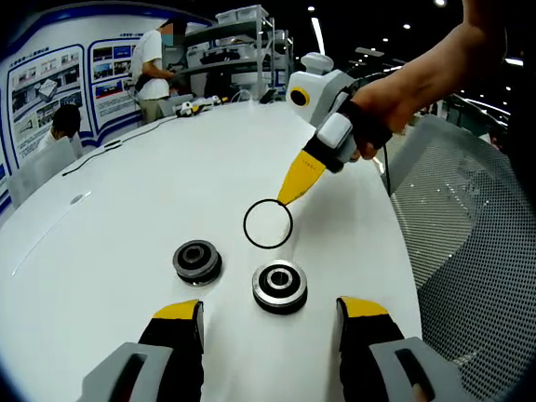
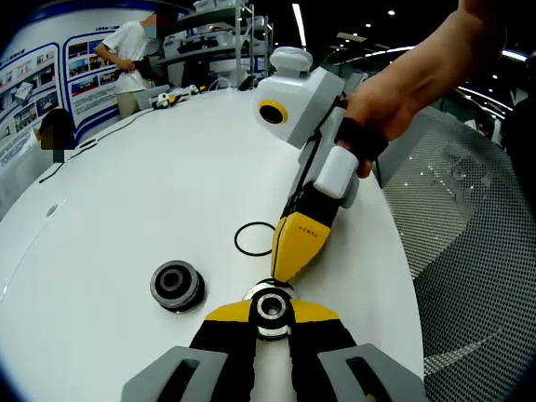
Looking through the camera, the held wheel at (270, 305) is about one hundred twenty-two millimetres away.
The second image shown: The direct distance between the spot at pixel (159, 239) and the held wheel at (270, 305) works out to one hundred thirty-six millimetres.
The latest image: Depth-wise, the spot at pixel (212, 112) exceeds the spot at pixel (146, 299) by five hundred twenty-five millimetres.
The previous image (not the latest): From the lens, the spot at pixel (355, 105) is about one hundred seventy-five millimetres away.
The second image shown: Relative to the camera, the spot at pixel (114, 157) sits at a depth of three hundred eighty-seven millimetres.
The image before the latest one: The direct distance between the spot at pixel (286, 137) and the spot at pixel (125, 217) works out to four hundred nineteen millimetres.
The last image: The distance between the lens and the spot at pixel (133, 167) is three hundred twenty-four millimetres.
